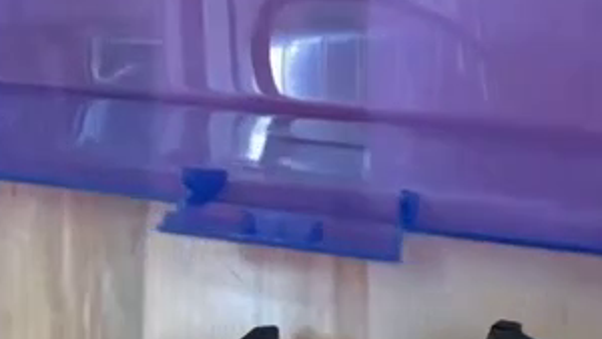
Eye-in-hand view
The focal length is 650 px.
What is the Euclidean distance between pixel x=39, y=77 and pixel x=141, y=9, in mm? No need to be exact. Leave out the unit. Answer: 26
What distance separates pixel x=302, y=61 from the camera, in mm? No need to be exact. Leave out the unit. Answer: 129
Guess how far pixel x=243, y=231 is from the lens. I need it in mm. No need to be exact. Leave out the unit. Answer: 125
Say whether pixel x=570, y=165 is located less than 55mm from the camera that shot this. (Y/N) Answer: N.
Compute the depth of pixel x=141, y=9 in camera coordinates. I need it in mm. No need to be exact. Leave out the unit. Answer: 138
